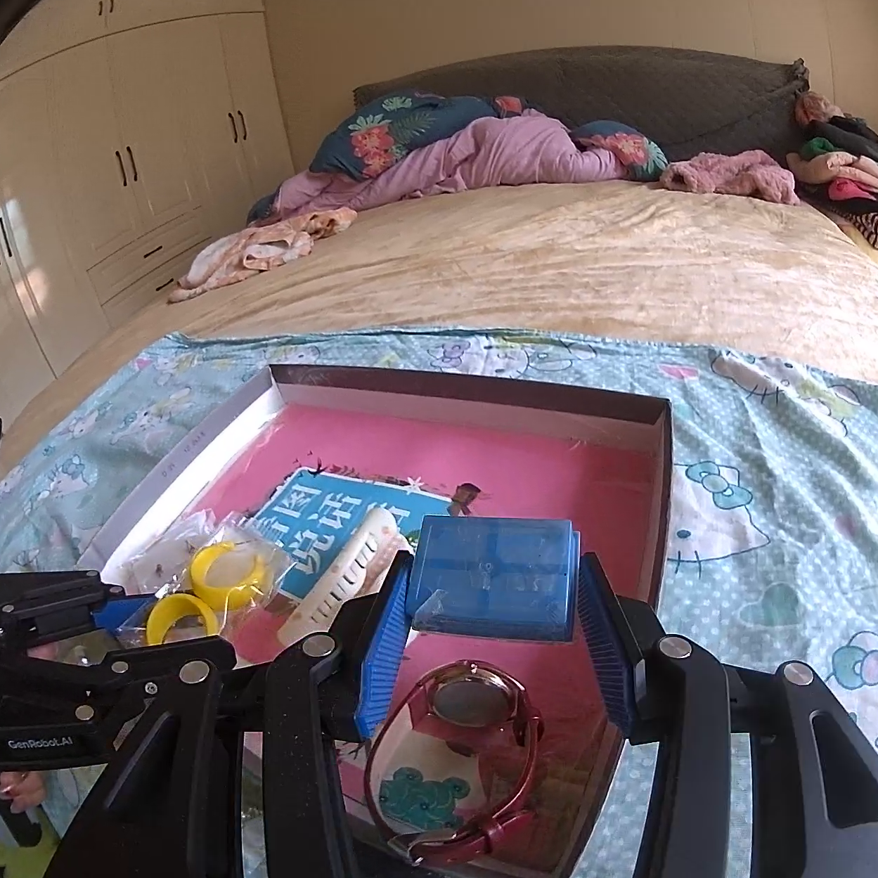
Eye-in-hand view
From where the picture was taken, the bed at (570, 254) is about 21.1 in away.
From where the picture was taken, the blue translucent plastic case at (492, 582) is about 4.1 in away.
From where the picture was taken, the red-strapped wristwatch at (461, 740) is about 5.3 in away.
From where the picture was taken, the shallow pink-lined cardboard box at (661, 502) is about 6.9 in away.
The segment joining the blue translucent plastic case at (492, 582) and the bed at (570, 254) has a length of 21.2 in.
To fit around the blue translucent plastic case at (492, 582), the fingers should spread 1.7 in.
